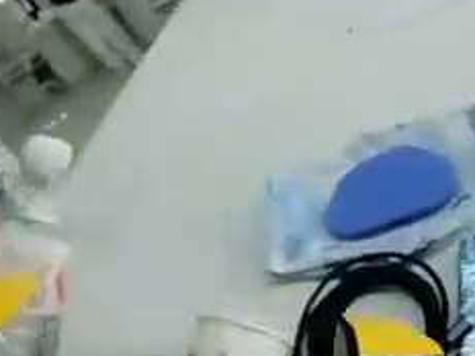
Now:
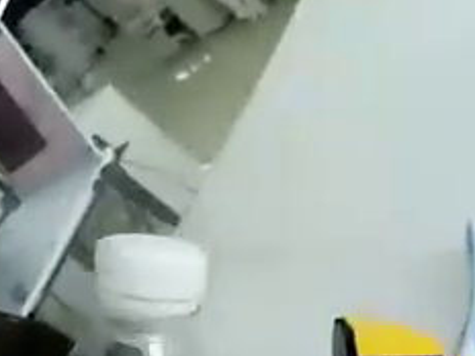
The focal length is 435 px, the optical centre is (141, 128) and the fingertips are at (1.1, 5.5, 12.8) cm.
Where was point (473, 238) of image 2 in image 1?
[272, 186]
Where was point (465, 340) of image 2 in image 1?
[269, 256]
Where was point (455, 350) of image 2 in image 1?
[265, 269]
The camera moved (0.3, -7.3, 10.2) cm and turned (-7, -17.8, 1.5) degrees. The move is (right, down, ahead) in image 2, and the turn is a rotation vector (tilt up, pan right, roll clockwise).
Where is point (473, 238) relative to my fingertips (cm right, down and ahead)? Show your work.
Same point in image 1: (272, 186)
Lens distortion: too large to triangulate
Depth by eye: about 22.3 cm
Right of the camera: about 22.5 cm
Down from the camera: about 7.5 cm
From the fingertips = (right, down, depth) - fingertips = (22.5, 7.5, 22.3) - (1.1, 5.5, 12.8) = (21.4, 2.0, 9.5) cm
Between the fingers? no
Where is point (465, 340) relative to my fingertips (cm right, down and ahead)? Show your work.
Same point in image 1: (269, 256)
Lens distortion: too large to triangulate
Depth by eye: about 18.8 cm
Right of the camera: about 20.1 cm
Down from the camera: about 13.2 cm
From the fingertips = (right, down, depth) - fingertips = (20.1, 13.2, 18.8) - (1.1, 5.5, 12.8) = (19.0, 7.7, 6.0) cm
Between the fingers? no
